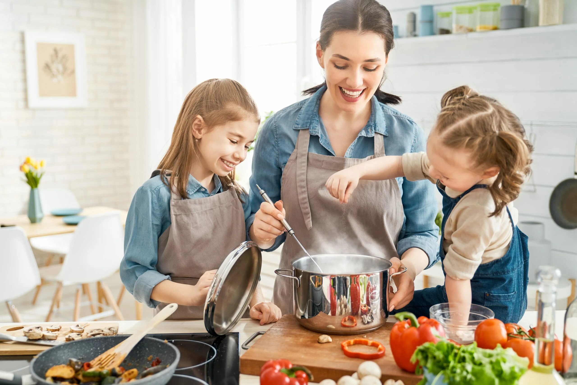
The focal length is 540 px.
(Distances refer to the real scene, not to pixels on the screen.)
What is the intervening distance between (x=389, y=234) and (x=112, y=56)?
188 inches

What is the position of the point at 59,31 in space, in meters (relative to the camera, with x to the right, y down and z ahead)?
(-2.19, -1.54, 5.18)

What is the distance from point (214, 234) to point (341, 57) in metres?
0.62

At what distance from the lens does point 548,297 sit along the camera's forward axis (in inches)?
31.9

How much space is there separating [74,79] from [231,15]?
168cm

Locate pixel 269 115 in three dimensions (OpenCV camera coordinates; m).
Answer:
(-0.14, -0.57, 4.05)

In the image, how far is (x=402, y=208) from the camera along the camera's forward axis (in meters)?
1.66

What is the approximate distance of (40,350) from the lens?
122 cm

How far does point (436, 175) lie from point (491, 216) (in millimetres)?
154

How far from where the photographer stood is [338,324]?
4.06 ft

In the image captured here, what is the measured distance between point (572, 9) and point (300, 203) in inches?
79.8

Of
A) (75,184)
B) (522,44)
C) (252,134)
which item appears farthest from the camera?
(75,184)

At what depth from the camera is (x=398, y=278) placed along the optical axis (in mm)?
1466

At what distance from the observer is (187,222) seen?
1.53 m

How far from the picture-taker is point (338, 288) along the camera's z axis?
1.19m

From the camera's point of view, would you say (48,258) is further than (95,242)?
Yes

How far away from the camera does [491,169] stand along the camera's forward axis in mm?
1160

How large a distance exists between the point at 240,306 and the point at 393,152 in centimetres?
65

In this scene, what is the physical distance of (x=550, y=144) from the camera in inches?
115

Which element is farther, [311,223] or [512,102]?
[512,102]

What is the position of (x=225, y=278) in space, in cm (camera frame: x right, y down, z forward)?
(-13, 18, 115)

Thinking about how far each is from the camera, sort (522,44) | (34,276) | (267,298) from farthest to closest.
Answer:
1. (267,298)
2. (34,276)
3. (522,44)
